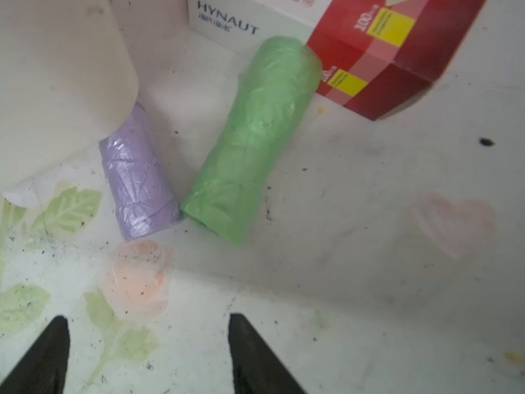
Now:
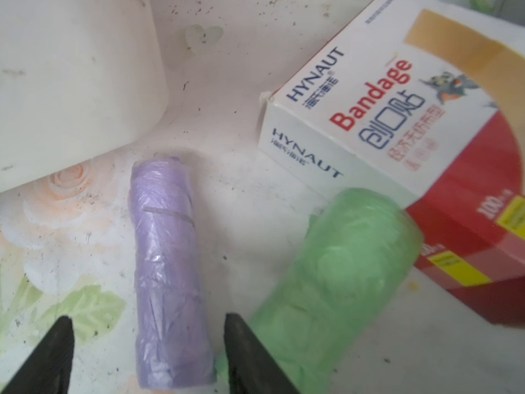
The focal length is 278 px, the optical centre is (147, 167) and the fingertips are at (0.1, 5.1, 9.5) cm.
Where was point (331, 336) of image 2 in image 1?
[259, 156]
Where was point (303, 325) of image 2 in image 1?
[238, 157]
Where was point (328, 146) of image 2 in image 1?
[243, 3]
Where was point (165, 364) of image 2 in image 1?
[141, 217]
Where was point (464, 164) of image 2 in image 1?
out of view
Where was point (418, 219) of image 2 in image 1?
[316, 49]
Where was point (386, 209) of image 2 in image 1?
[292, 47]
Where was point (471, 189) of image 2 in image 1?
[351, 11]
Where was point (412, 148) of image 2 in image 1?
out of view
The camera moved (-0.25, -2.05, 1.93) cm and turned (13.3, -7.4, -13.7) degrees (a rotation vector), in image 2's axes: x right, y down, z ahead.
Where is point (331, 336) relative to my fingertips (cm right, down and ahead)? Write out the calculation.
In image 1: (259, 156)
Lens distortion: small, but non-square pixels can throw off triangulation
Estimated depth ~ 11.0 cm
Right of the camera ~ 7.3 cm
Down from the camera ~ 6.3 cm
Offset = (right, down, depth) - fingertips = (7.3, 6.3, 11.0) - (0.1, 5.1, 9.5) = (7.2, 1.2, 1.5) cm
Between the fingers? no
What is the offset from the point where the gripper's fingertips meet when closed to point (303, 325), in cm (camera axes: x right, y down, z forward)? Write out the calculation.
In image 1: (238, 157)
Lens distortion: small, but non-square pixels can throw off triangulation
Estimated depth ~ 11.3 cm
Right of the camera ~ 6.4 cm
Down from the camera ~ 6.0 cm
Offset = (right, down, depth) - fingertips = (6.4, 6.0, 11.3) - (0.1, 5.1, 9.5) = (6.3, 0.9, 1.8) cm
Between the fingers? no
